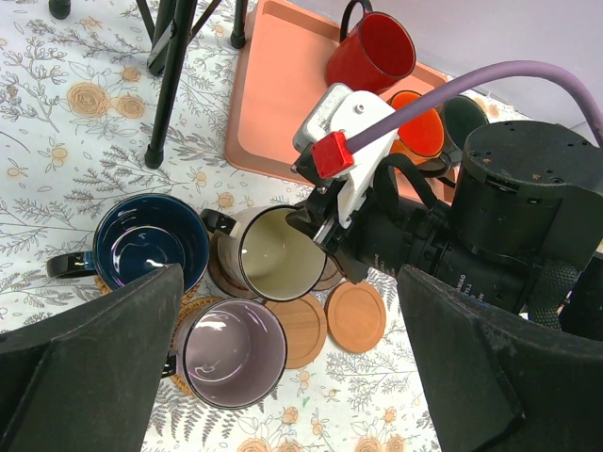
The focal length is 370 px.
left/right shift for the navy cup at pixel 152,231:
Left: 139 millimetres
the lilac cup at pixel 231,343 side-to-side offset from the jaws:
Left: 62 millimetres
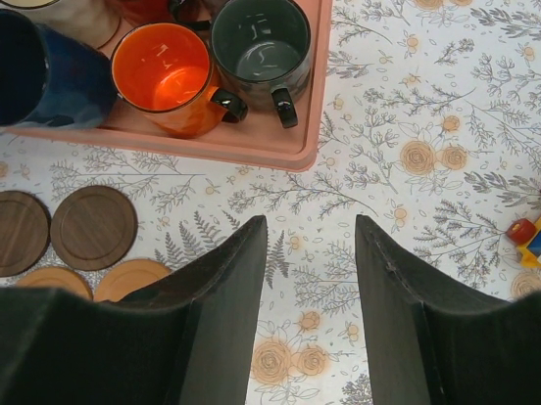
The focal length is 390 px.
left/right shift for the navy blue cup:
Left: 196 millimetres
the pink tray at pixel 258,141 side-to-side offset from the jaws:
Left: 59 millimetres
